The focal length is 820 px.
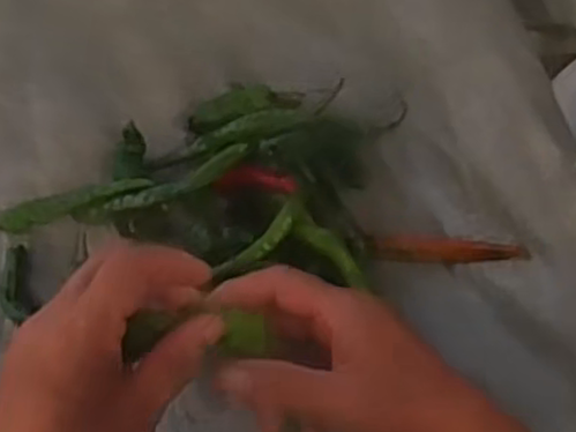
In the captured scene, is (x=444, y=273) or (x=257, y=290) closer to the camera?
(x=257, y=290)

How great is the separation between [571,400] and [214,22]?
0.338m

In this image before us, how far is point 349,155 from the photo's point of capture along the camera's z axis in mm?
511

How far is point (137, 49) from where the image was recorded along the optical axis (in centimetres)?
56.6

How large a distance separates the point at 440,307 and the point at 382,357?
119 mm

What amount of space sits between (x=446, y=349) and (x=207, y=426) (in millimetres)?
137

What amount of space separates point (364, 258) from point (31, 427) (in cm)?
23.2

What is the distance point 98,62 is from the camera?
55.8 cm

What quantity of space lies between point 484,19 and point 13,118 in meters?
0.302

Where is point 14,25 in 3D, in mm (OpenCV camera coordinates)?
(-187, -130, 561)

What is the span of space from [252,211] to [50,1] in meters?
0.214

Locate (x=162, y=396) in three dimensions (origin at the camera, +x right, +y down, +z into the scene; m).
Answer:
(-0.051, 0.073, 0.335)

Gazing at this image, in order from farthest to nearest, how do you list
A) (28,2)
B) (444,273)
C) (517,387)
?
(28,2)
(444,273)
(517,387)

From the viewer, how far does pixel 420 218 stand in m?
0.492

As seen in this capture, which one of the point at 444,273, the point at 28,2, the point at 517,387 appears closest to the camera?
the point at 517,387

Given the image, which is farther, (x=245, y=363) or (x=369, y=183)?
(x=369, y=183)

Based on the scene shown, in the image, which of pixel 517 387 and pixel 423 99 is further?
pixel 423 99

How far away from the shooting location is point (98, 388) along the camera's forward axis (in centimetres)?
31.4

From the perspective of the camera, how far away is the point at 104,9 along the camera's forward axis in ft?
1.878

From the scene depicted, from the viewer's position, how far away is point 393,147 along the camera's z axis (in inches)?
20.17

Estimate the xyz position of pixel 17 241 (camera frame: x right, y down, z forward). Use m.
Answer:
(-0.161, 0.016, 0.490)

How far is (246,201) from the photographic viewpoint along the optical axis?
514mm

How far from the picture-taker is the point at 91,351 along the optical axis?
31.4 centimetres
